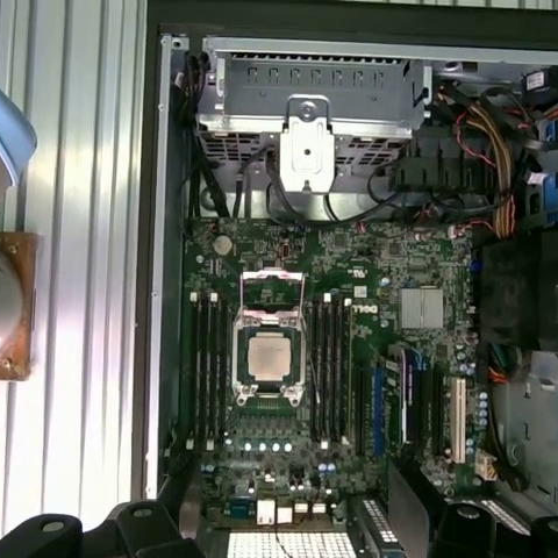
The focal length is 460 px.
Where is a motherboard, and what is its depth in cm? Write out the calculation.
Pixel: (329, 343)
Endpoints: (331, 523), (337, 226)
Size in pixels = √((337 − 331)² + (523 − 226)²) = 297 px
Physical size ≈ 30.2 cm
Depth = focal length × physical size / size in pixels = 460 × 30.2 / 297 = 46.8 cm
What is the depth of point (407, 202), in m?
0.50
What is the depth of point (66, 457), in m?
0.49
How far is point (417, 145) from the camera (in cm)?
41.7
